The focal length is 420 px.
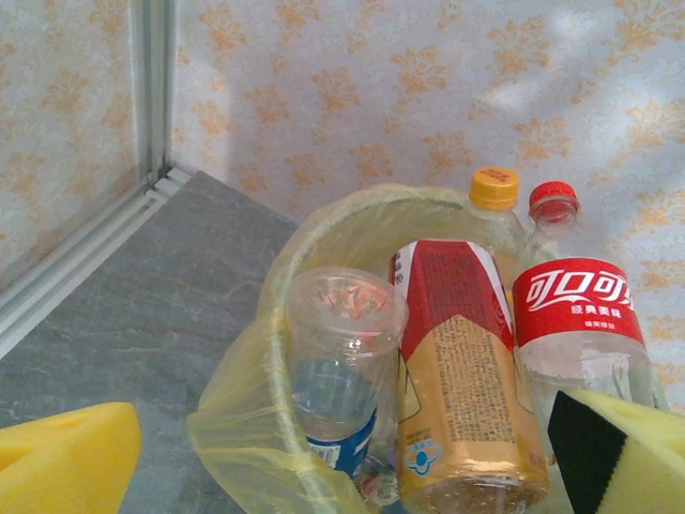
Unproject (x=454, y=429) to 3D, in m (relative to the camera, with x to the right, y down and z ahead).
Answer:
(0.050, 0.074, 0.180)

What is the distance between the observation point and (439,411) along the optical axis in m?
0.187

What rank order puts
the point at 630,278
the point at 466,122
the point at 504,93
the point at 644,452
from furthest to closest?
1. the point at 630,278
2. the point at 466,122
3. the point at 504,93
4. the point at 644,452

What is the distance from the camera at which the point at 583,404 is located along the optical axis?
0.266ft

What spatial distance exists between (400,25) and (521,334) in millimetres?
314

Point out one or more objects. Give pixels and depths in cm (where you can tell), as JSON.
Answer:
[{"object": "clear blue-labelled bottle", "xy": [337, 354]}, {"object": "orange-capped tea bottle", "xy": [460, 365], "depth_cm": 19.8}]

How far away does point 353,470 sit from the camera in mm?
227

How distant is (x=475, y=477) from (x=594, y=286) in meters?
0.120

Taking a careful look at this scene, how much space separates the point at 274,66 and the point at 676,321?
0.570m

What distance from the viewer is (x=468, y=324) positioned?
21.3 cm

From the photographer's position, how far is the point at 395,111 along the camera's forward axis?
459 mm

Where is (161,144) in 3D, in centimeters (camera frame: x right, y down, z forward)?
(-25.0, -16.2, 59.4)

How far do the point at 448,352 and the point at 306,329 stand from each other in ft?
0.230

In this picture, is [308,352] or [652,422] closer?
[652,422]

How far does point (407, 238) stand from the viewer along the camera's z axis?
0.338 m

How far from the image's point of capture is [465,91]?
41.8cm

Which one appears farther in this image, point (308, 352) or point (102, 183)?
point (102, 183)

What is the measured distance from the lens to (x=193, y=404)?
44.0 cm
